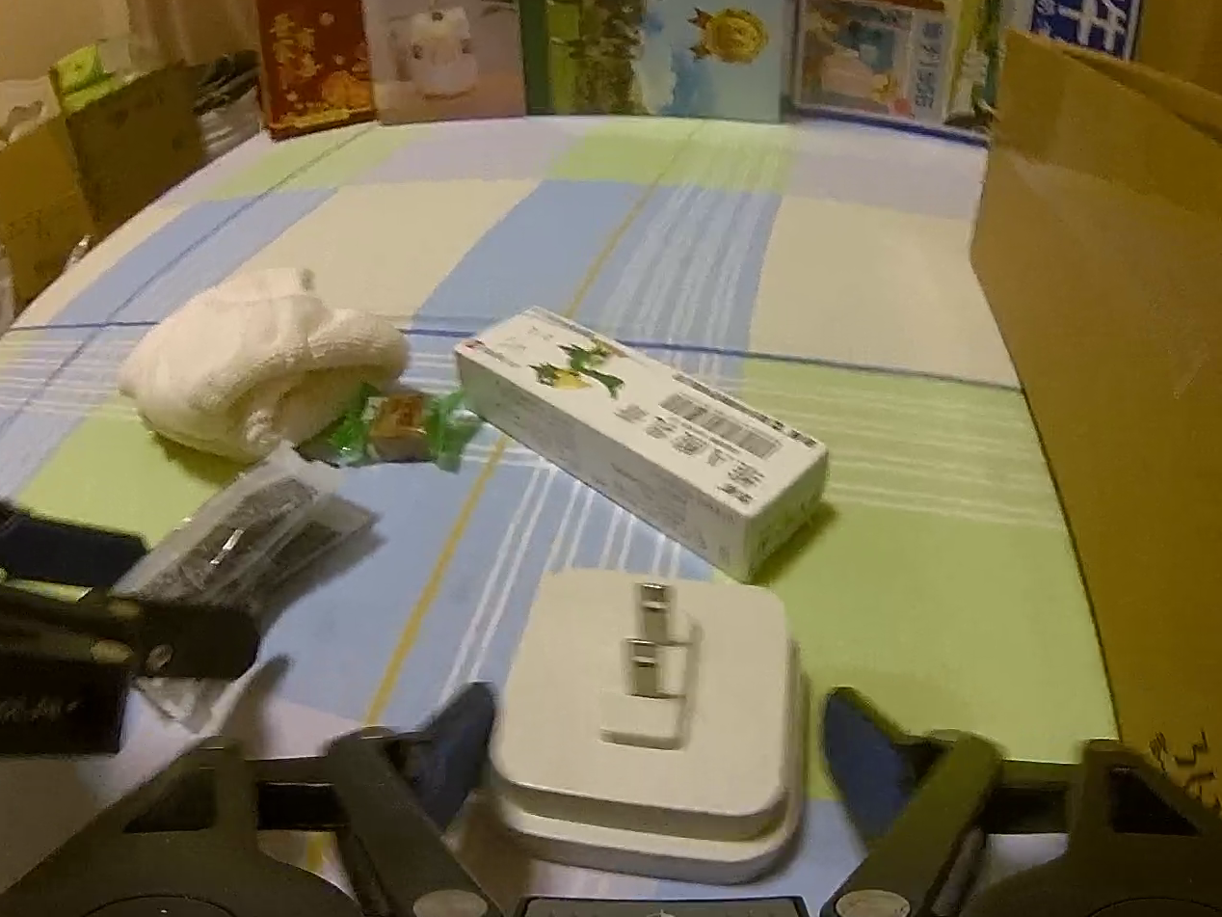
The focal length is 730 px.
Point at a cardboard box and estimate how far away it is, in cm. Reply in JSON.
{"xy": [680, 454], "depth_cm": 19.3}
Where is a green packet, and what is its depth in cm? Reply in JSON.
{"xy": [402, 423], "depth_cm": 22.5}
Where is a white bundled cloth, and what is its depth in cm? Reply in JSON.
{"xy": [252, 366], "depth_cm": 20.1}
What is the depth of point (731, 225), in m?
0.36
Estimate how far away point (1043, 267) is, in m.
0.23
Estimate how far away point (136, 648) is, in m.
0.12
